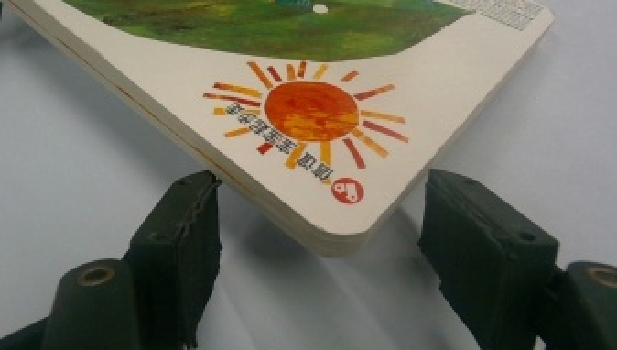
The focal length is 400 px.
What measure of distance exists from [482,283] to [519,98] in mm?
90

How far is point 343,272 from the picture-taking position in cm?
10.8

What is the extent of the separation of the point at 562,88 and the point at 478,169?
0.047m

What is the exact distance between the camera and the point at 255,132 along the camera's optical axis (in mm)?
87

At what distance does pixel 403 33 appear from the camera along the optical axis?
11.9cm

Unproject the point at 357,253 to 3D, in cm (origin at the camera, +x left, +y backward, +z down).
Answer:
(-1.3, -11.0, 2.2)

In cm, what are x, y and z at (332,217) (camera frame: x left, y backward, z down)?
(-0.4, -7.7, 0.8)

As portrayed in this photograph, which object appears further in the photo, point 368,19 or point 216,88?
point 368,19

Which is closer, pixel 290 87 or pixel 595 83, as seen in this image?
pixel 290 87

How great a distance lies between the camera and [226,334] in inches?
3.90

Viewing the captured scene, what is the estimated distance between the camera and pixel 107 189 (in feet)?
0.399

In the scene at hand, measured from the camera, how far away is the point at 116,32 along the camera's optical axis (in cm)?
10.3

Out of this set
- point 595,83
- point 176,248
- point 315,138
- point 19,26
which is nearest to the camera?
point 176,248

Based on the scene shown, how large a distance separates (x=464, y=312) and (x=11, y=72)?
0.178 meters

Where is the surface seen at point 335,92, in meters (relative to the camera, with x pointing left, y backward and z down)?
(-0.007, -0.098, -0.020)

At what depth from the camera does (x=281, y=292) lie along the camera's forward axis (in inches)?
4.13

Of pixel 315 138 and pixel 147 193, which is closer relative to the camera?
pixel 315 138

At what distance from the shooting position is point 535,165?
4.86 inches

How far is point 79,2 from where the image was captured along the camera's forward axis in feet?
0.362

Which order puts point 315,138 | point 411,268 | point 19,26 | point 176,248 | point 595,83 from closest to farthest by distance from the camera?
1. point 176,248
2. point 315,138
3. point 411,268
4. point 595,83
5. point 19,26

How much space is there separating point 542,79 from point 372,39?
0.068m

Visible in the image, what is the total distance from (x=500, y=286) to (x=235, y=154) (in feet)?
0.179
